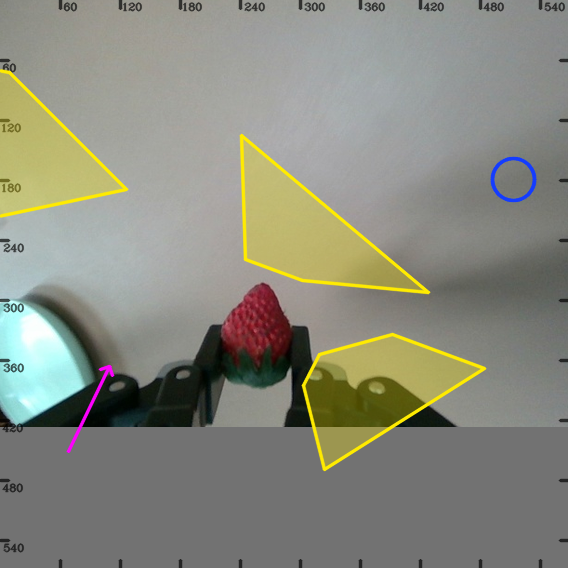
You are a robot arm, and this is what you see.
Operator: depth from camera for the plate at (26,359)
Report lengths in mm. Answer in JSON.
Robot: {"estimate_mm": 448}
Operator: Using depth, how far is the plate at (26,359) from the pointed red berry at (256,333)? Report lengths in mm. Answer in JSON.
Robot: {"estimate_mm": 457}
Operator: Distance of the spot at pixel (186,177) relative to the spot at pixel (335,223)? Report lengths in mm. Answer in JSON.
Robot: {"estimate_mm": 132}
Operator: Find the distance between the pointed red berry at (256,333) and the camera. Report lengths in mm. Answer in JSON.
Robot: {"estimate_mm": 144}
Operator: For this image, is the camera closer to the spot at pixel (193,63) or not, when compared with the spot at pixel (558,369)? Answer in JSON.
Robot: {"estimate": false}
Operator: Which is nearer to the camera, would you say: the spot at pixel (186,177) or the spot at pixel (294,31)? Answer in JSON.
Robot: {"estimate": "spot at pixel (294,31)"}
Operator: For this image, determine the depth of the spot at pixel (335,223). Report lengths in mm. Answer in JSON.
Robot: {"estimate_mm": 253}
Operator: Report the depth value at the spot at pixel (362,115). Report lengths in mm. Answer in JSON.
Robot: {"estimate_mm": 231}
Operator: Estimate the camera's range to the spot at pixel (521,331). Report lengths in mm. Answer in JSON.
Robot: {"estimate_mm": 215}
